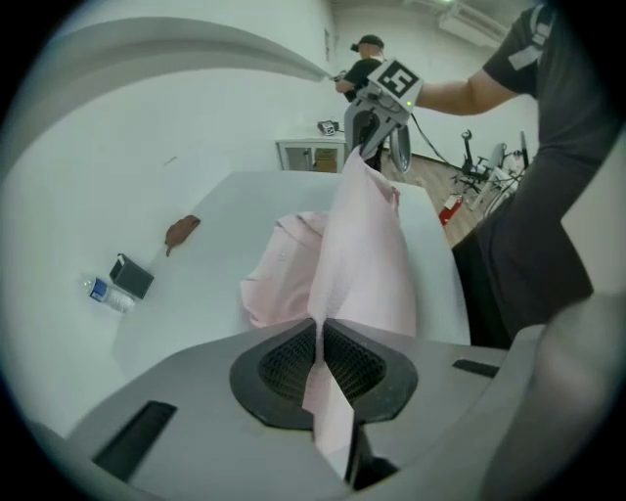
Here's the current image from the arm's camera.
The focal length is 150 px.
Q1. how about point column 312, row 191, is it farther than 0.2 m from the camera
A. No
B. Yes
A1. B

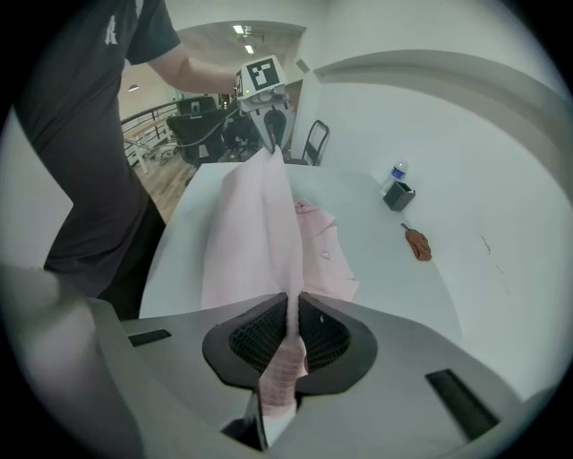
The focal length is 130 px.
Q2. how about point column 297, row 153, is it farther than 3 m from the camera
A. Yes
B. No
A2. B

